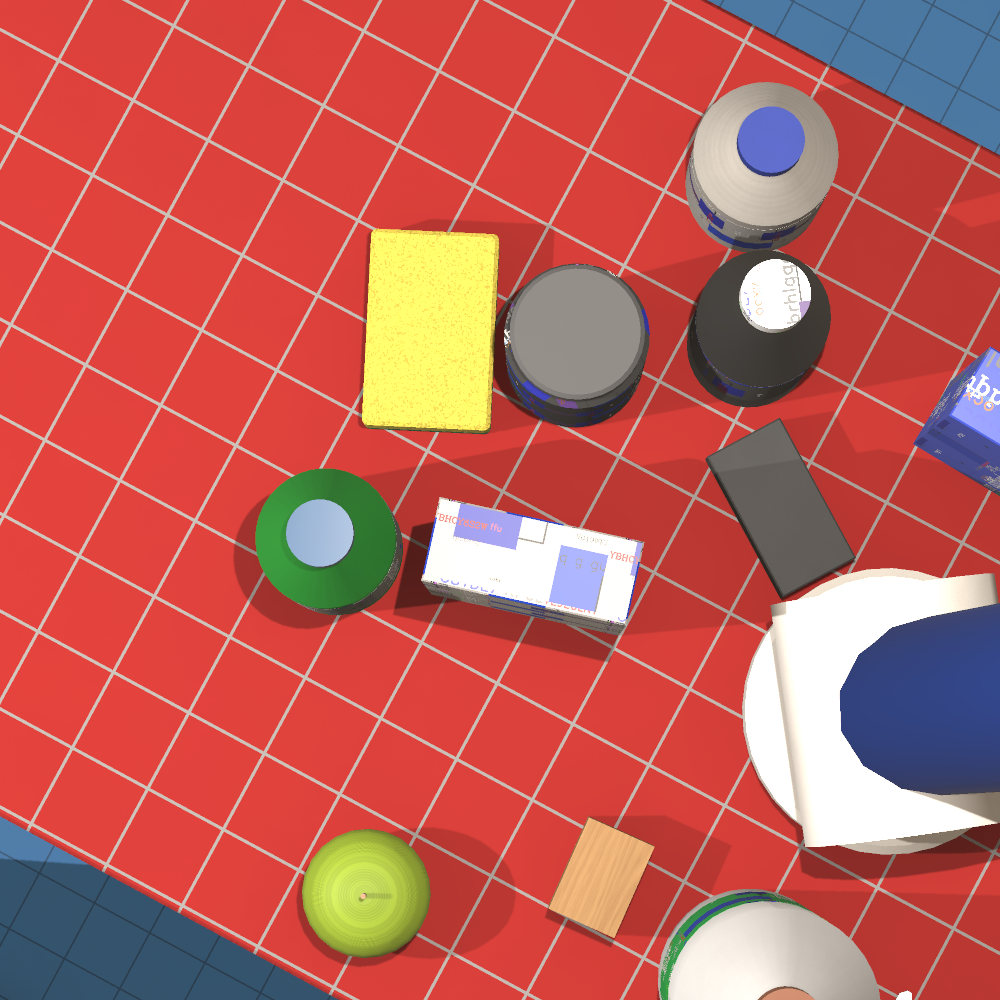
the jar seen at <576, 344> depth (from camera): 186 cm.
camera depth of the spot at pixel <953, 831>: 195 cm.
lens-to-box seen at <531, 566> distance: 182 cm.
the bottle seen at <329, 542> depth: 184 cm.
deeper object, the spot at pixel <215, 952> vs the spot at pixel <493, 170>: The spot at pixel <215, 952>.
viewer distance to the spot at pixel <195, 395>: 200 cm.
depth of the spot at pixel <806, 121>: 188 cm.
